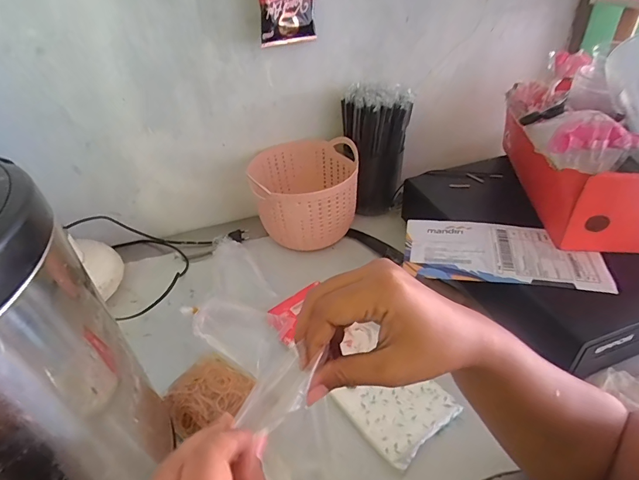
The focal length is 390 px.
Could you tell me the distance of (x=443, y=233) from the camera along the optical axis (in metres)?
0.55

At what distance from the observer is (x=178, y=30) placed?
548 millimetres

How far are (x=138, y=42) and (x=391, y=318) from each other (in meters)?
0.54

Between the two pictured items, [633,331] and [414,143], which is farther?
[414,143]

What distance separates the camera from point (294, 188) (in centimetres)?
75.6

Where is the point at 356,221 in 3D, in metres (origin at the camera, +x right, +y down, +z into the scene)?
(0.068, -0.034, 0.716)

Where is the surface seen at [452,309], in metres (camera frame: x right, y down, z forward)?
(0.088, 0.046, 0.259)

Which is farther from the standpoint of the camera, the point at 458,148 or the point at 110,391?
the point at 458,148

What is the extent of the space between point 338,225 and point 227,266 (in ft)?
0.61

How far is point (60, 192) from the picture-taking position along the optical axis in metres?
0.62

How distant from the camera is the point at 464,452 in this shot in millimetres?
412

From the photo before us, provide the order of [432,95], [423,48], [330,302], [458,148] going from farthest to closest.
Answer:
[458,148], [432,95], [423,48], [330,302]

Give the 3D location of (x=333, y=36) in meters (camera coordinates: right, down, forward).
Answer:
(0.022, -0.308, 0.596)

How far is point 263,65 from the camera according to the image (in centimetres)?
61.2

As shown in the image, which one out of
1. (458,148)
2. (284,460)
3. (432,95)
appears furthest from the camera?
(458,148)

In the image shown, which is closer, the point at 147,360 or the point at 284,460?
the point at 284,460

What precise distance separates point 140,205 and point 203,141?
6.25 inches

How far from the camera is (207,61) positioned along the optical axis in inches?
23.08

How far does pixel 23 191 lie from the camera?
0.697 ft

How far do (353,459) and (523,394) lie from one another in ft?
0.65

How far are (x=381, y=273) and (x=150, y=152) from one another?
0.53m

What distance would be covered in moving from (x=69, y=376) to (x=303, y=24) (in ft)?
1.72

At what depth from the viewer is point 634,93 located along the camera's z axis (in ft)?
1.55
